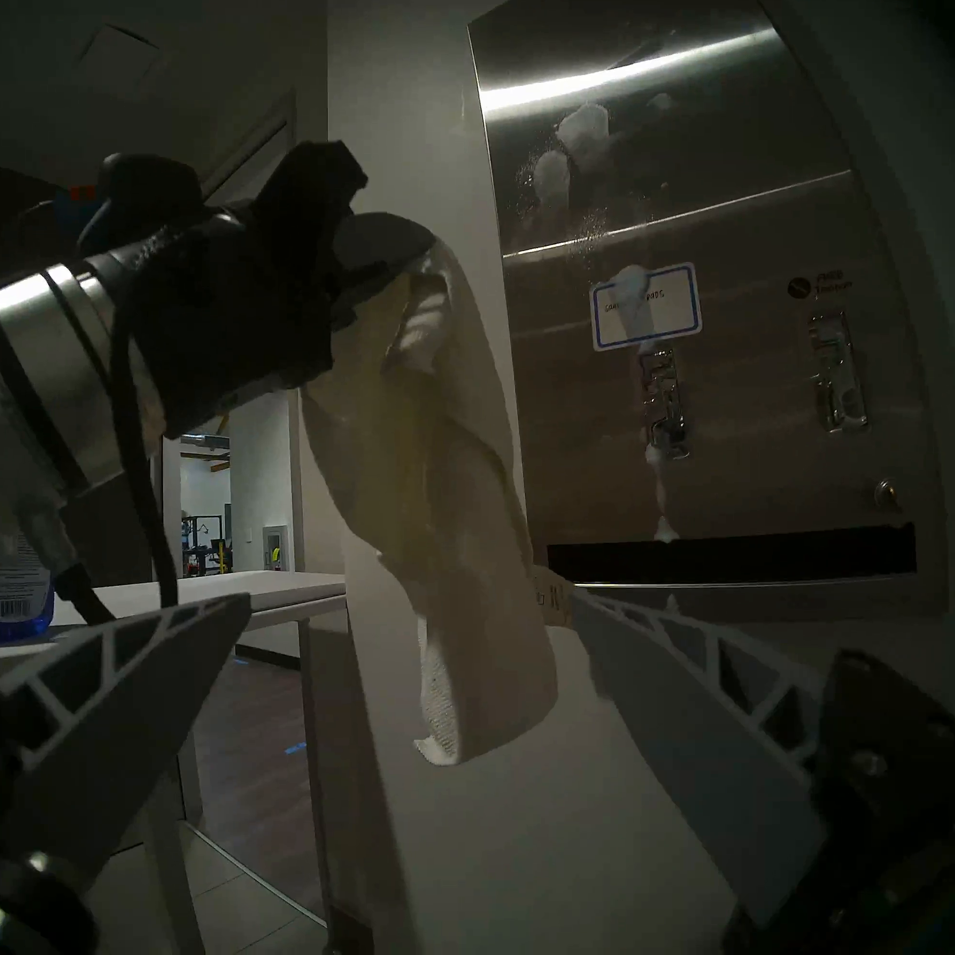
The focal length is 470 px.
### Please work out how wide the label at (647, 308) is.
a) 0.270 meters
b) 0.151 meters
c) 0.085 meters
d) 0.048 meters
c) 0.085 meters

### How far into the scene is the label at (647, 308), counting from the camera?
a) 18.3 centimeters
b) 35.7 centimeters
b) 35.7 centimeters

